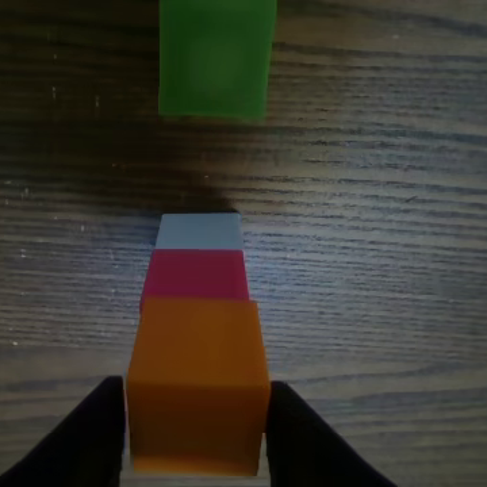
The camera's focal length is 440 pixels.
tool tip to the bright green cube at (215, 31) along axis	39mm
sideways move to the bright green cube at (215, 31)	3mm to the right
jaw alignment to the orange cube at (196, 378)	2mm to the right; 19mm up
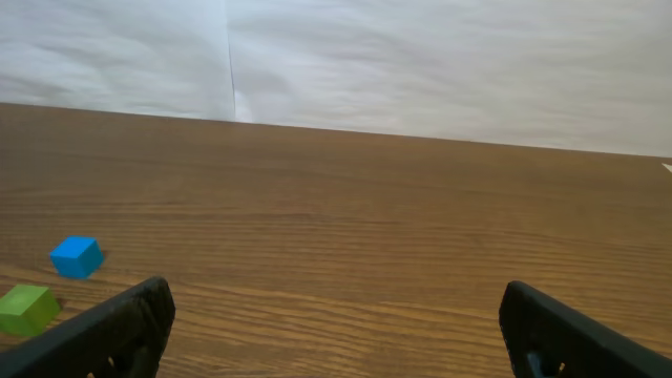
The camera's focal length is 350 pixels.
tool tip to the green cube at (28, 305) along axis	108mm
sideways move to the small blue cube at (76, 255)	235mm to the left
jaw alignment to the green cube at (28, 305)	231mm to the left; 122mm down
